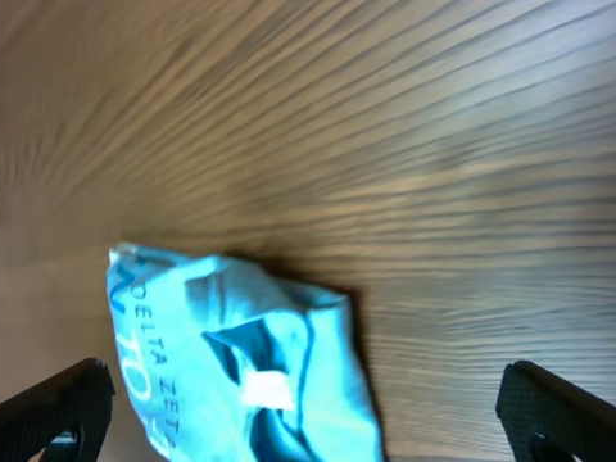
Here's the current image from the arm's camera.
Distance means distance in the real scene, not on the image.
The straight-line distance between point x=32, y=45 and point x=345, y=365 is 38 centimeters.
In the real scene, point x=113, y=152 and point x=265, y=222 are separated by 16 centimeters, point to point.
Of point x=32, y=45 and point x=345, y=365, the one in front from the camera's view is point x=345, y=365.
In camera coordinates, point x=380, y=236 has a depth of 23 centimeters.
The z-distance from the camera to point x=113, y=152 is 34 centimeters.
Of point x=265, y=222 and point x=565, y=152, the shallower in depth is point x=565, y=152.
The depth of point x=63, y=144 is 38 centimeters.
